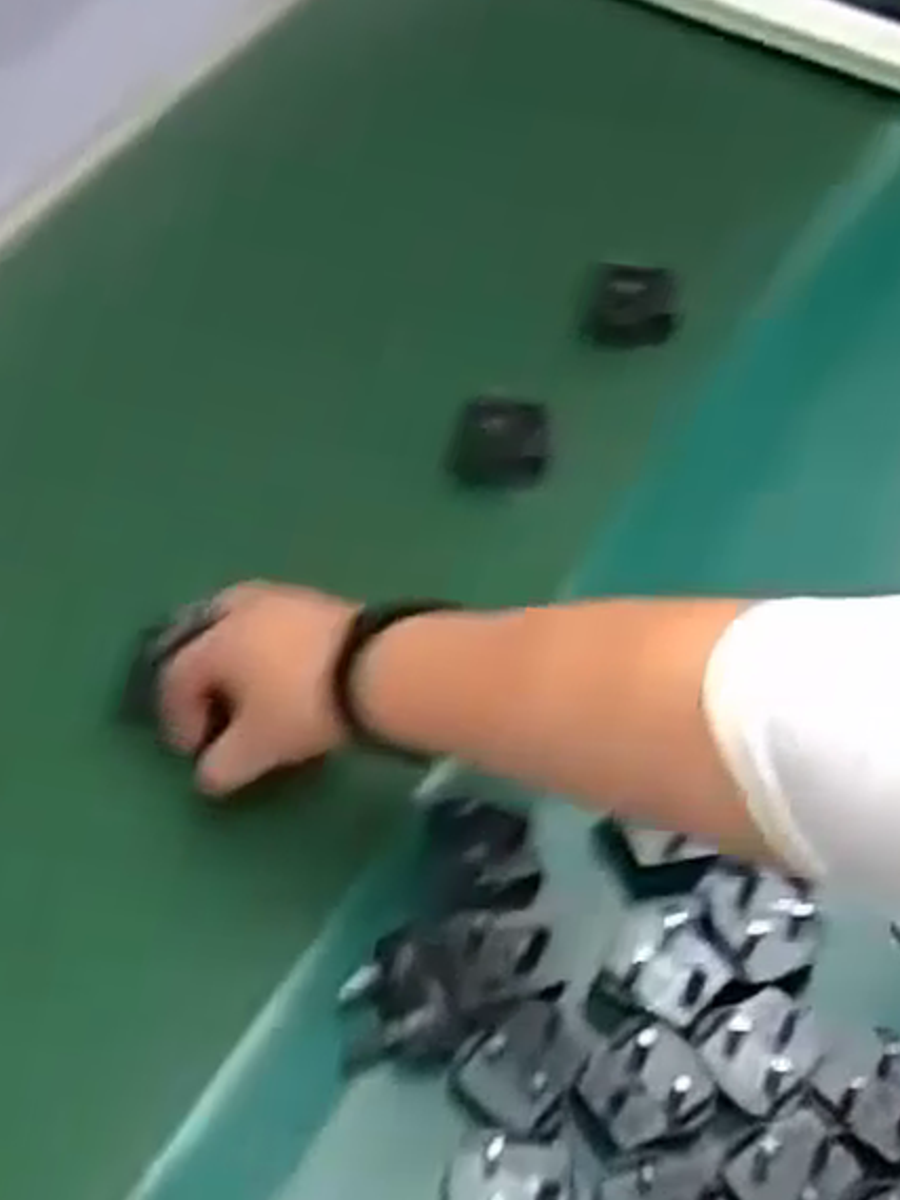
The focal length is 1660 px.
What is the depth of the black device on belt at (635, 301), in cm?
94.6
